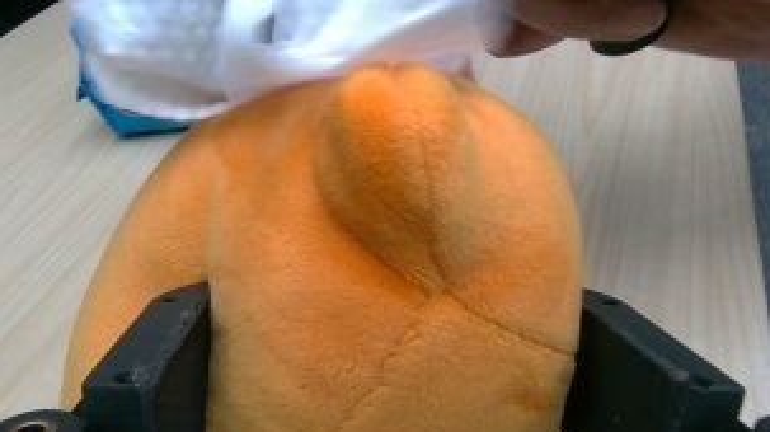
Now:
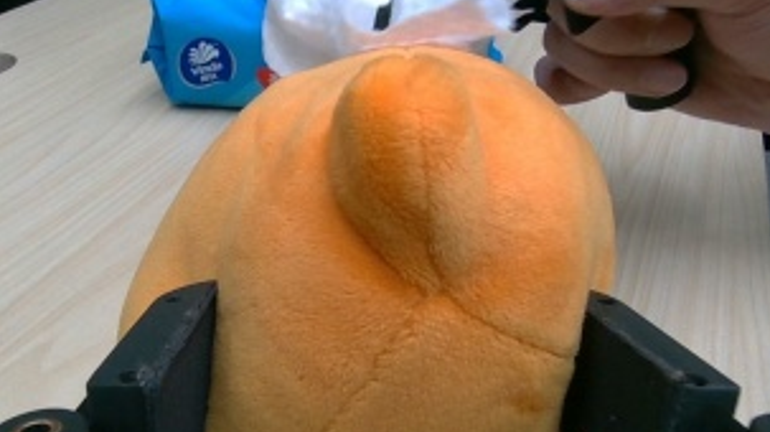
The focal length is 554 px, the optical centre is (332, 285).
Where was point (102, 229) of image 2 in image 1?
[56, 285]
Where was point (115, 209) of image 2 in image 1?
[68, 260]
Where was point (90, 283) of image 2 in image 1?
[45, 345]
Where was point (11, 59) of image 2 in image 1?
out of view
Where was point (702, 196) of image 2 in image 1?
[672, 149]
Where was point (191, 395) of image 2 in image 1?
on the gripper
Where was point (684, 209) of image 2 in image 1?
[653, 167]
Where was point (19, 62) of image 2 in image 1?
out of view
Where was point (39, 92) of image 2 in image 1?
out of view
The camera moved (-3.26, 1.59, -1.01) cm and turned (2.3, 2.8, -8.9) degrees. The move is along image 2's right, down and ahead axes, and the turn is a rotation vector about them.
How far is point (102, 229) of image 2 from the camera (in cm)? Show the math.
Same point in image 1: (56, 285)
Lens distortion: small
Corrected for the turn = (56, 285) rotated by (-2.3, -2.8, 8.9) degrees = (23, 262)
Disparity in x = 23 - 102 = -79 px
Pixels from centre = 23 - 332 = -309 px
Depth = (focal length · move right - pixels from centre · move ahead) / disparity = (554 · (-3.26) - (-309) · (-1.01)) / (-79) = (-1806.04 - 312.09) / (-79) = -2118.13 / (-79) = 26.8 cm
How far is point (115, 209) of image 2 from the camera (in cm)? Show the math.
Same point in image 1: (68, 260)
Lens distortion: small
Corrected for the turn = (68, 260) rotated by (-2.3, -2.8, 8.9) degrees = (40, 238)
Disparity in x = 40 - 115 = -75 px
Pixels from centre = 40 - 332 = -292 px
Depth = (focal length · move right - pixels from centre · move ahead) / disparity = (554 · (-3.26) - (-292) · (-1.01)) / (-75) = (-1806.04 - 294.92) / (-75) = -2100.96 / (-75) = 28.0 cm
